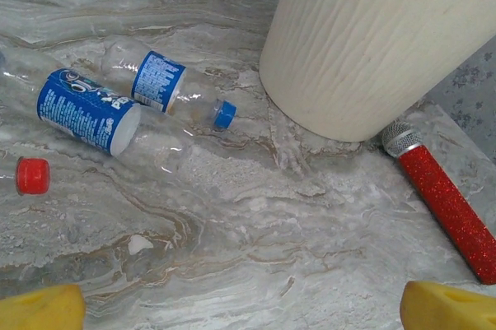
Q1. Determine whether the blue cap at column 227, row 111 lies to the right or left of the gripper in image coordinates.
A1. left

Q2. To get the red cap at column 33, row 177 over to the blue cap at column 227, row 111, would it have to go right or left in the image?
A2. right

Q3. The Wahaha bottle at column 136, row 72: which way does the red cap at column 33, row 177 have to move to get there, right or left?
A3. right

